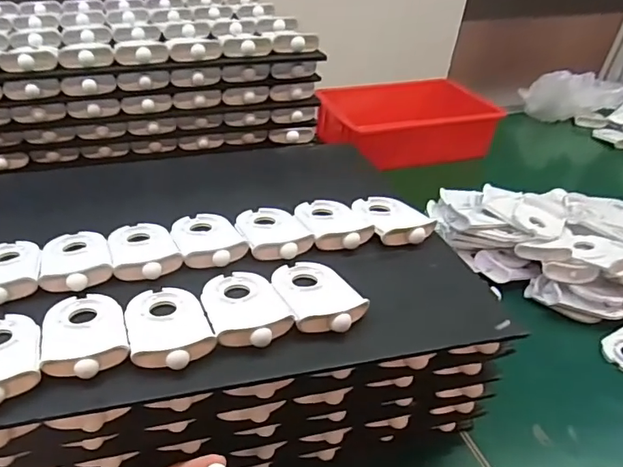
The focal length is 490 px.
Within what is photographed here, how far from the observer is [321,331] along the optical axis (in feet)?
1.192

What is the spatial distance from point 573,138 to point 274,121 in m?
0.810

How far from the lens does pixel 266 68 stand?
615 mm

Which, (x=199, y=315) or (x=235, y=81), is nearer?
(x=199, y=315)

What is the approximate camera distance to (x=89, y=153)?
1.924 ft

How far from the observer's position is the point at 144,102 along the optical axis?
568 millimetres

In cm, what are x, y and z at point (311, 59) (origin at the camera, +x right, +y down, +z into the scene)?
(-0.7, -19.7, 61.7)

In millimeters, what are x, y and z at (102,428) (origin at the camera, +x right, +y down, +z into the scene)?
(-140, 130, 296)

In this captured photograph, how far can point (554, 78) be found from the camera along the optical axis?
3.722 feet

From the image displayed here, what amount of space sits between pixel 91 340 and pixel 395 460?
281 millimetres

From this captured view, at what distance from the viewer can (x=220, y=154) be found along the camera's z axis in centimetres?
64.1

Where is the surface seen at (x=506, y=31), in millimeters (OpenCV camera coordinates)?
(492, -511, 1476)

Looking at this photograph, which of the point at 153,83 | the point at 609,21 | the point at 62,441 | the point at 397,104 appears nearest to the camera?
the point at 62,441

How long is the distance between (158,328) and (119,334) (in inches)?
1.11

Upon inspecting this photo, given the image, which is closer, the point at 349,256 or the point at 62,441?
the point at 62,441

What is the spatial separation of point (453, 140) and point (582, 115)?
15.90 inches

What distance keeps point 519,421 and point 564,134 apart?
87.4cm

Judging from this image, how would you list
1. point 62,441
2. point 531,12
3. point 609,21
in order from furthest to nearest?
point 531,12 → point 609,21 → point 62,441

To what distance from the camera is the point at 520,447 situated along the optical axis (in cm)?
46.1

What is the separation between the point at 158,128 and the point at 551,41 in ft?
3.810

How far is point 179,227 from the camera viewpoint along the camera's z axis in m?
0.458

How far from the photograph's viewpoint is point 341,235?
45.3 centimetres
